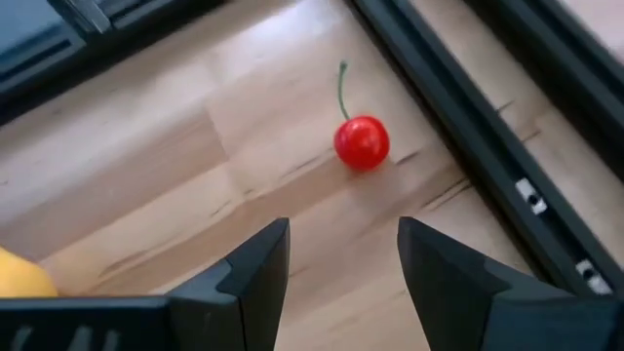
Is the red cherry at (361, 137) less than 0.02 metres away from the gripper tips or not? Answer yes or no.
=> No
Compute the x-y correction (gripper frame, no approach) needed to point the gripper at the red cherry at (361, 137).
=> 0.009 metres to the right, 0.021 metres up
